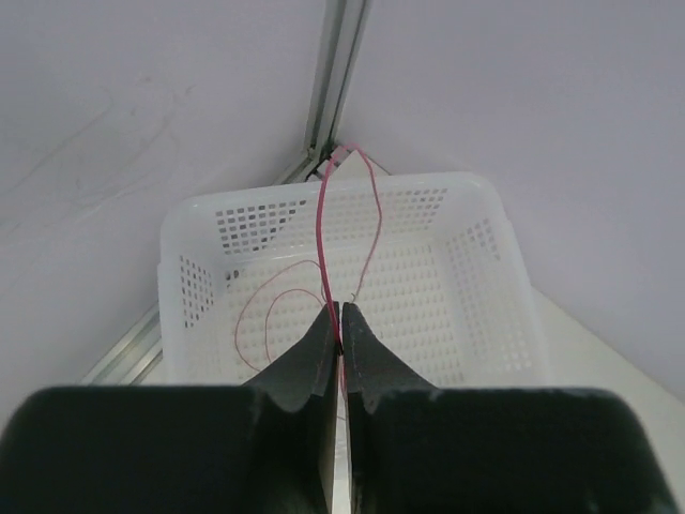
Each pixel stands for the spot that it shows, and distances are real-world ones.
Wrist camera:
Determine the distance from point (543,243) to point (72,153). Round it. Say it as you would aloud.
Forty-six centimetres

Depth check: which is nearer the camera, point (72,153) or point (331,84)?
Point (72,153)

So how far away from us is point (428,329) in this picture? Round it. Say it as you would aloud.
Fifty centimetres

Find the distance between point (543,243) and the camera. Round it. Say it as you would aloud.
Forty-nine centimetres

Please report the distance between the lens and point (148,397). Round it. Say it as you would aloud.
Three centimetres

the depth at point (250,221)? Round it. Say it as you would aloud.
Forty-four centimetres

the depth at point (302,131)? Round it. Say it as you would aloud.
Fifty-four centimetres

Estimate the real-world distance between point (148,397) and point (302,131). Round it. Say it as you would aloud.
Fifty-four centimetres

